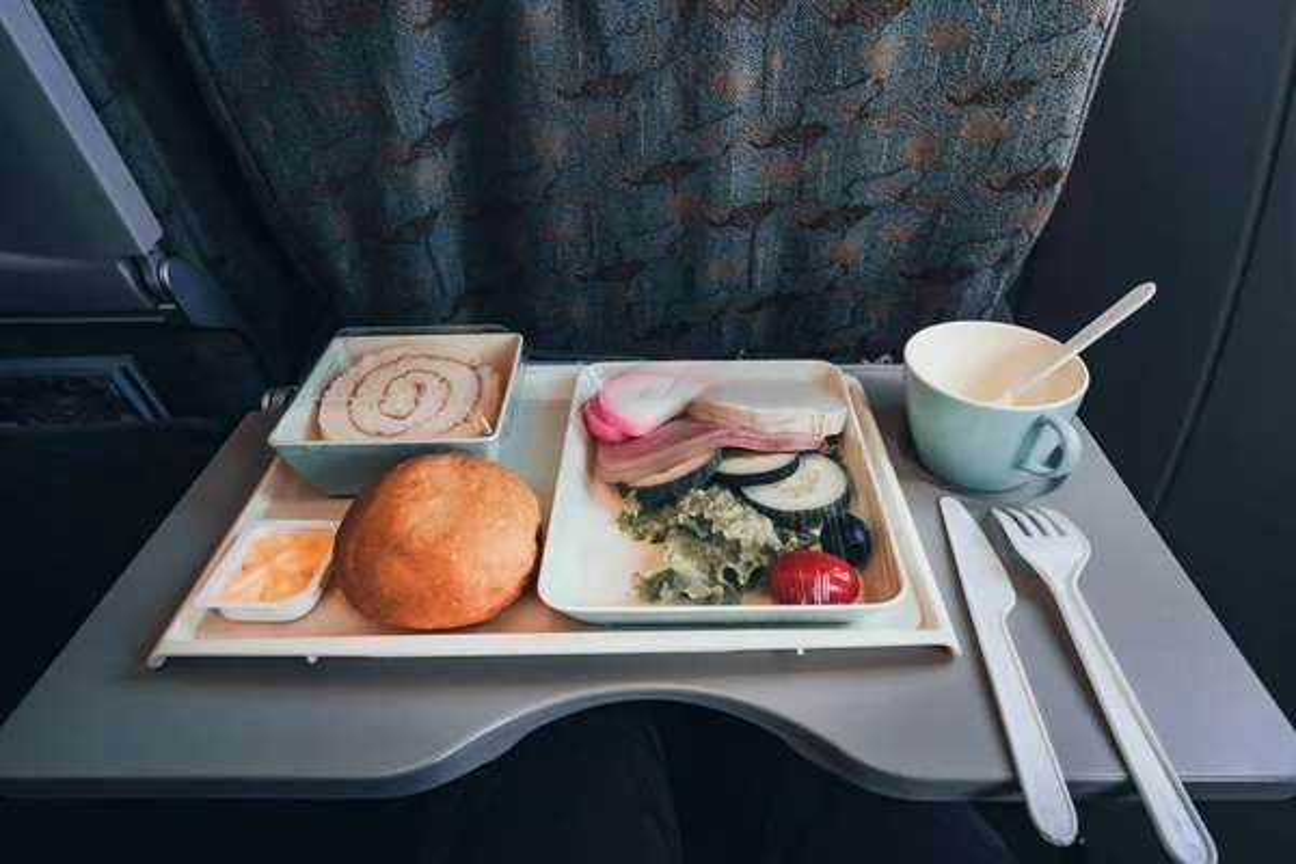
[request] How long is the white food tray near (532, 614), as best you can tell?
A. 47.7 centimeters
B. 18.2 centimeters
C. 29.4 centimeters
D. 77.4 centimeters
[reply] C.
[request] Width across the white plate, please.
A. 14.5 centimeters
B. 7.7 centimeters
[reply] A.
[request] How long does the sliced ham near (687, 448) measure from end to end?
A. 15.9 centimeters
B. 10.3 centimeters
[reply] B.
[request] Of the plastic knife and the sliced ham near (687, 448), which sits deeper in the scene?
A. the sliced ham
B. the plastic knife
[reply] A.
